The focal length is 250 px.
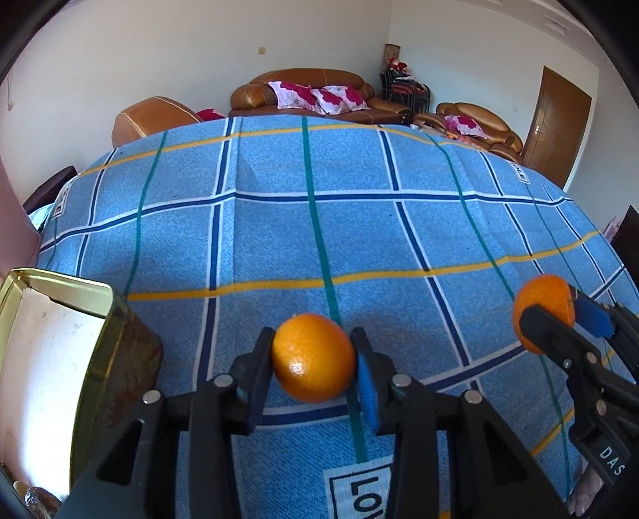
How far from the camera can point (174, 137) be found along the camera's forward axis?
0.662 feet

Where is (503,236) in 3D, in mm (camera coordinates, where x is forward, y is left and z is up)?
(193, -196, 37)

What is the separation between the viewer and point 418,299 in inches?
6.02

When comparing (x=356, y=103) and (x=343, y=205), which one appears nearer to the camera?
(x=343, y=205)

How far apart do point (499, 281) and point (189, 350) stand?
0.24 meters

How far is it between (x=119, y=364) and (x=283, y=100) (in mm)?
2300

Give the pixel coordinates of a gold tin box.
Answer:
(100,319)

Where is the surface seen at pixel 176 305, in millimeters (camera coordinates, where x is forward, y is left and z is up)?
(143, 90, -21)

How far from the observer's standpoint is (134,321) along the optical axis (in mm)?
97

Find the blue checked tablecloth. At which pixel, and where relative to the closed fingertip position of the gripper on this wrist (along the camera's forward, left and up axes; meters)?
(279, 223), offset (0.047, 0.024, 0.072)

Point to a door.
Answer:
(557,119)

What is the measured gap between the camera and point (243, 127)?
209 millimetres

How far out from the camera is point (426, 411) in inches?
2.37

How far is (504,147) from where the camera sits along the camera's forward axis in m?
2.11

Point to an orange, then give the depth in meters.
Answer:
(314, 356), 0.091 meters

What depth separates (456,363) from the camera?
12.2 cm

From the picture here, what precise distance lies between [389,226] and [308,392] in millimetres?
147

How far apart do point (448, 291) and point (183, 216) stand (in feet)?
0.69

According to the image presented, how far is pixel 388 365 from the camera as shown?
0.09 metres

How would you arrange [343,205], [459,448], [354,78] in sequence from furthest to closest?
[354,78] > [343,205] > [459,448]

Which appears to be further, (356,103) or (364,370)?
(356,103)
